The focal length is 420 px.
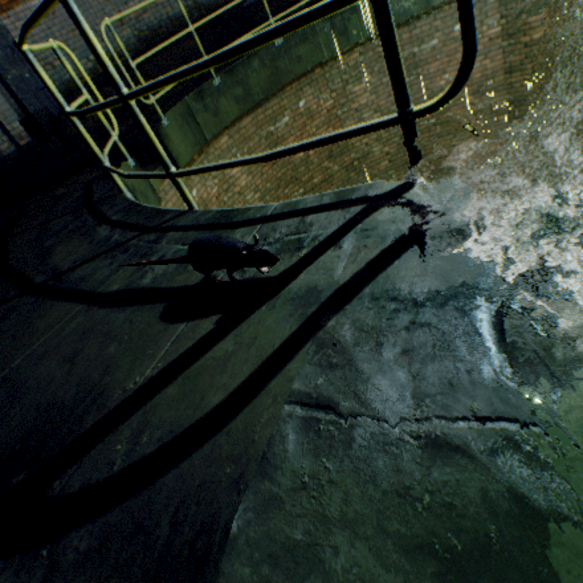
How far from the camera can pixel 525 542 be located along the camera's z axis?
2.59ft

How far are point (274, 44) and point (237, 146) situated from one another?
69.3 inches

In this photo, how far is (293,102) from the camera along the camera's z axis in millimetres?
8314

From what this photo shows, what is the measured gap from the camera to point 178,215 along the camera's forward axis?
108 inches

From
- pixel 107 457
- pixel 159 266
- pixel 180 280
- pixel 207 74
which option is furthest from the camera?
pixel 207 74

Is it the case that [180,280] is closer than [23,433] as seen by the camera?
No

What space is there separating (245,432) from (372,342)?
18.2 inches

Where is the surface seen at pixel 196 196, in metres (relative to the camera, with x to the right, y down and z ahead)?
(-1.55, -1.53, 7.02)

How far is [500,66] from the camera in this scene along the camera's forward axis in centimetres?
817

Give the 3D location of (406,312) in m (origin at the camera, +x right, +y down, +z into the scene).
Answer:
(0.37, 0.07, 1.36)

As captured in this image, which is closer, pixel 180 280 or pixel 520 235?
pixel 180 280

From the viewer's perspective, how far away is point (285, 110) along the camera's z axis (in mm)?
8301

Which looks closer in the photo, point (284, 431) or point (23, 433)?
point (284, 431)

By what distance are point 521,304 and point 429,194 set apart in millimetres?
582

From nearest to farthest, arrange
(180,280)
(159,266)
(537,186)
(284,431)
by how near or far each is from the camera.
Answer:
(284,431), (180,280), (159,266), (537,186)

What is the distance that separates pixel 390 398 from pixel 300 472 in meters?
0.31

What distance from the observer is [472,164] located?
9.45m

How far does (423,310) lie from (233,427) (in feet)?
2.24

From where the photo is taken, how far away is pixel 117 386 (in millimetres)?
1579

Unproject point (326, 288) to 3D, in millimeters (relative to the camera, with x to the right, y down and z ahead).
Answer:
(125, -8, 1525)

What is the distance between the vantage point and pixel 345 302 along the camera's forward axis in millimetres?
1441

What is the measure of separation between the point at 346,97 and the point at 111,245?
283 inches

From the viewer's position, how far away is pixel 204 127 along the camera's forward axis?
6911mm
